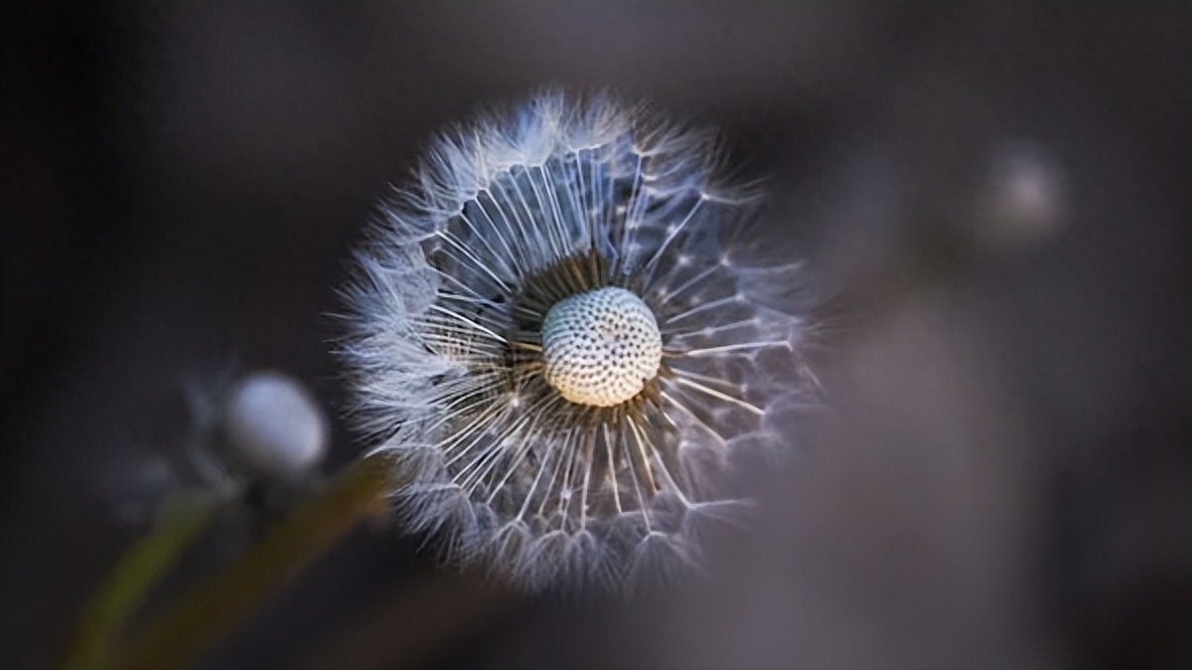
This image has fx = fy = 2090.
range to the surface at column 1014, row 136: 29.8 cm.
estimated depth of the white fluffy bud at column 275, row 424: 21.9 cm.
the surface at column 245, row 62 depth: 28.1 cm.
the surface at column 666, row 169 distance from the dandelion seed at column 571, row 345: 2.7 cm.
